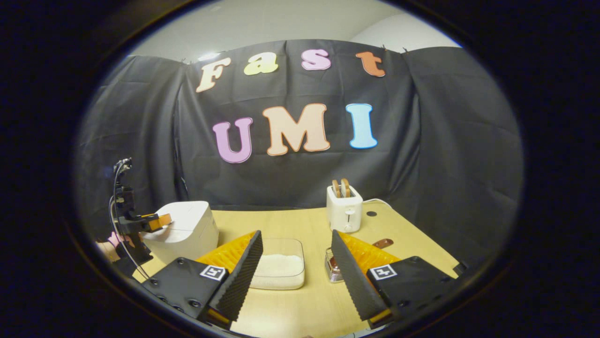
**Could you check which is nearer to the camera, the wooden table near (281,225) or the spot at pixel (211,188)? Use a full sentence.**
Between the wooden table near (281,225) and the spot at pixel (211,188), the lens is nearest to the wooden table near (281,225).

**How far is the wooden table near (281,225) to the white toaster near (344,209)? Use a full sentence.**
The wooden table near (281,225) and the white toaster near (344,209) are 30.0 cm apart.

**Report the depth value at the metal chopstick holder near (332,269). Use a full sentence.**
The metal chopstick holder near (332,269) appears at a camera distance of 29.6 cm.

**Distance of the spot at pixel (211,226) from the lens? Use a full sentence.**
The camera sees the spot at pixel (211,226) at a depth of 42.8 cm.

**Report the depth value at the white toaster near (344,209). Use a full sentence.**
The white toaster near (344,209) lies at roughly 50.9 cm from the camera.

